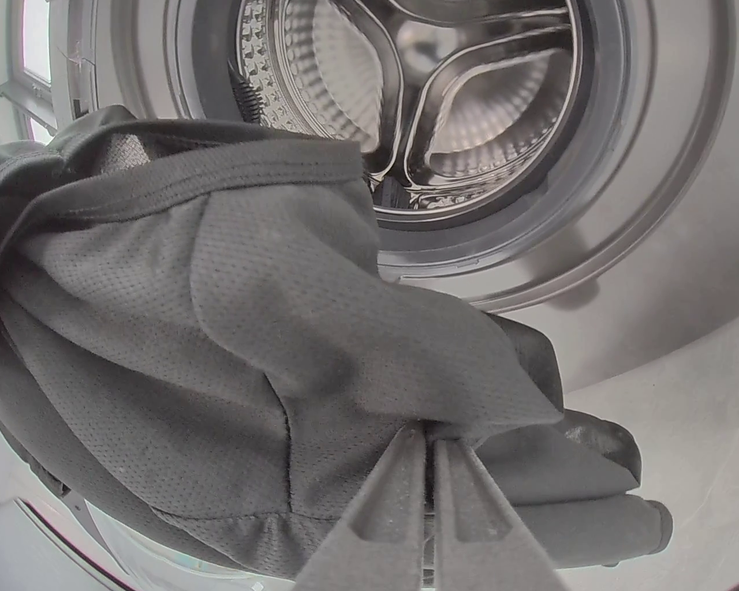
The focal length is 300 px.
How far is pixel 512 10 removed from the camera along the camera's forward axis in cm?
26.0

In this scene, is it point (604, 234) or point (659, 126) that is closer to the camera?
point (659, 126)

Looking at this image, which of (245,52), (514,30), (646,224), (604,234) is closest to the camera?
(646,224)

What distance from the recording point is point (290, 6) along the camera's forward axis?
0.346 meters

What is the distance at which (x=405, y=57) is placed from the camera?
1.138 ft

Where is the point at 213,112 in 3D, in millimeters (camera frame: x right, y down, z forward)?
(-136, -148, 215)

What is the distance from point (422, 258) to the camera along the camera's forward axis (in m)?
0.266

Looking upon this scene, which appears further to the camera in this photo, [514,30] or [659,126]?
[514,30]

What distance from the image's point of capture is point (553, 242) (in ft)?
0.725

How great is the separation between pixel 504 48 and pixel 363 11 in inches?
8.07

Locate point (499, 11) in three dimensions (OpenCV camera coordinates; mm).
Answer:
(156, -375, 267)

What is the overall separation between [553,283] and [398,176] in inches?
14.68

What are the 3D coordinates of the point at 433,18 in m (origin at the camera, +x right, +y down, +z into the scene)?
(0.070, -0.364, 0.292)

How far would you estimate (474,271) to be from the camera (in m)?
0.265

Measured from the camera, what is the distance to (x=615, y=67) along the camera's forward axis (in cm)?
10.2

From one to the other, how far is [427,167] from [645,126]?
40.8 centimetres

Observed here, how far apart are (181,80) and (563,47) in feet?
1.524

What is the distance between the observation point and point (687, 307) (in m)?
0.206

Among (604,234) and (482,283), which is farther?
(482,283)

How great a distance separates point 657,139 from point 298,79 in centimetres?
52.0

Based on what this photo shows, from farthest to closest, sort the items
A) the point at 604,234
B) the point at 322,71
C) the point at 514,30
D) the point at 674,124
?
the point at 322,71, the point at 514,30, the point at 604,234, the point at 674,124

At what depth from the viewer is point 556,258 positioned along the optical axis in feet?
0.762

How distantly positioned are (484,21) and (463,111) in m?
0.143
